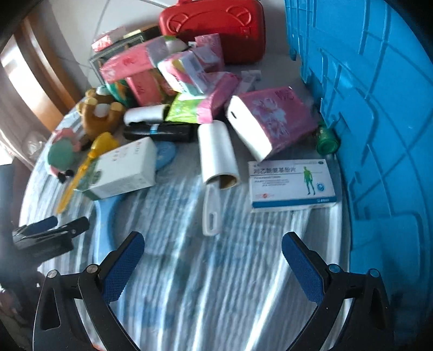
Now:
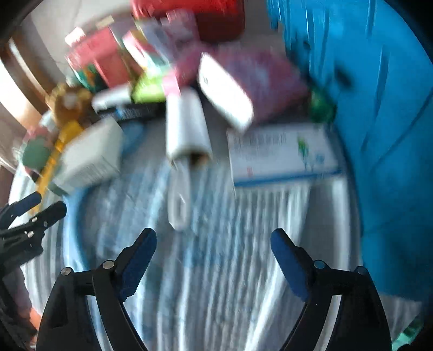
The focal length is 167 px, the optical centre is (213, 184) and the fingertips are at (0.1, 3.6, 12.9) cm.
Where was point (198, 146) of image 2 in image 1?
[228, 171]
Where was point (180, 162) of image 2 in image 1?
[213, 183]
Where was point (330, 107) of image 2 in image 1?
[334, 140]
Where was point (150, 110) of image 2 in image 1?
[183, 134]
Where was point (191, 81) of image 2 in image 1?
[220, 111]
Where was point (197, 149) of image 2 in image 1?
[228, 174]
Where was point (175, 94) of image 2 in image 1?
[208, 124]
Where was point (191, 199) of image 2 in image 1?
[220, 214]
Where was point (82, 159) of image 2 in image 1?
[120, 171]
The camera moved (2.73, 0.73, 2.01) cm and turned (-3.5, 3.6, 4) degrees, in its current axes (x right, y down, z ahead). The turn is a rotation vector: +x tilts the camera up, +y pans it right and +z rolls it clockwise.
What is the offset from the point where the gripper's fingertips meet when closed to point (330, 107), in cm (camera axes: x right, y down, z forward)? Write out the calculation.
Same point in image 1: (334, 140)
Lens distortion: too large to triangulate
Estimated depth: about 16.9 cm
Right of the camera: about 16.0 cm
Down from the camera: about -10.7 cm
Offset = (right, down, depth) - fingertips = (16.0, -10.7, 16.9) - (0.1, 3.6, 12.9) = (15.9, -14.3, 4.0) cm
Between the fingers? no
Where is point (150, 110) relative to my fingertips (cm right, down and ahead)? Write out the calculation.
Same point in image 1: (183, 134)
Lens distortion: too large to triangulate
Estimated depth: about 23.0 cm
Right of the camera: about -9.9 cm
Down from the camera: about -11.7 cm
Offset = (right, down, depth) - fingertips = (-9.9, -11.7, 23.0) - (0.1, 3.6, 12.9) = (-10.0, -15.3, 10.1) cm
Between the fingers? no
